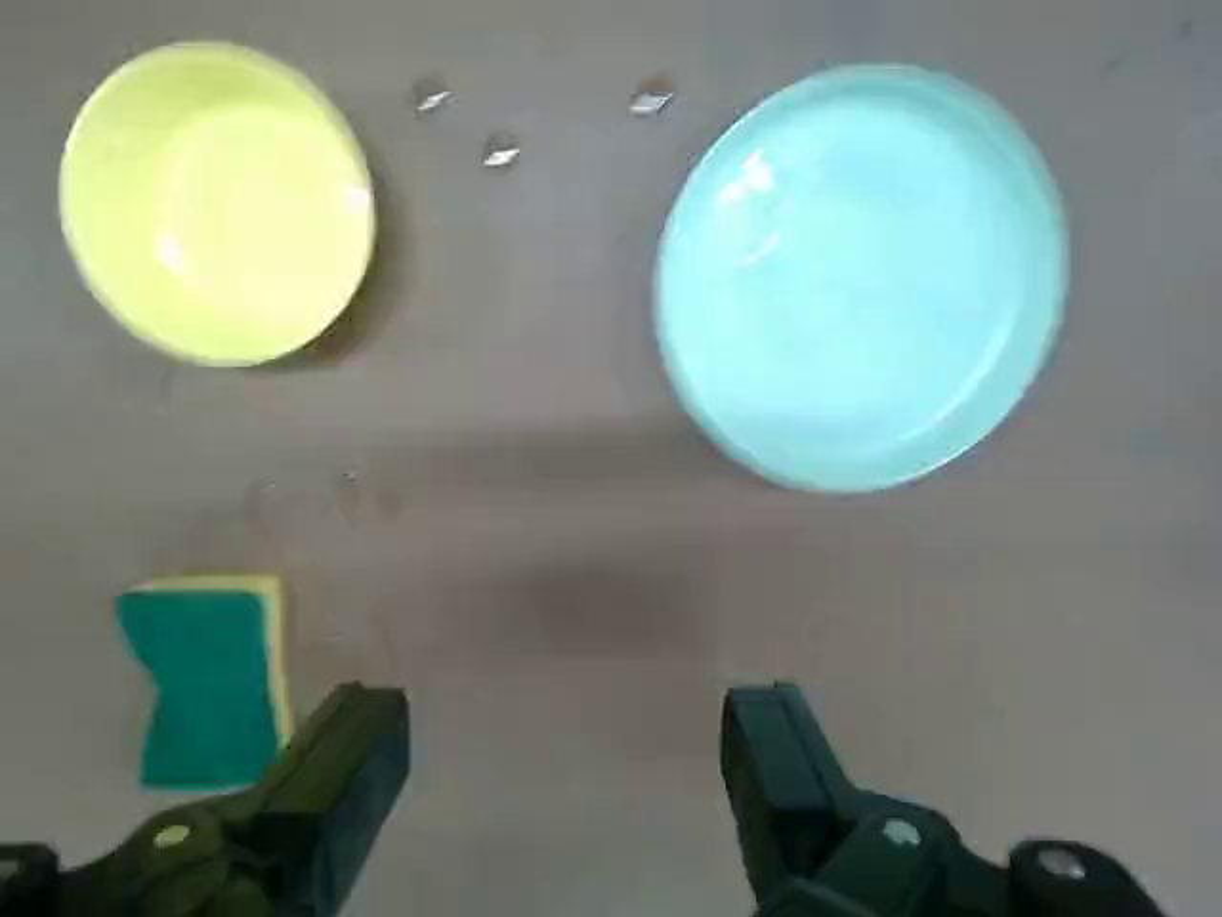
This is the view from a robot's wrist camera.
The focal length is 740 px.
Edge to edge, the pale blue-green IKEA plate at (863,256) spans 18.8 cm.
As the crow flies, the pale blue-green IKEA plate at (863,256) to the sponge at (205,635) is 35.7 cm.
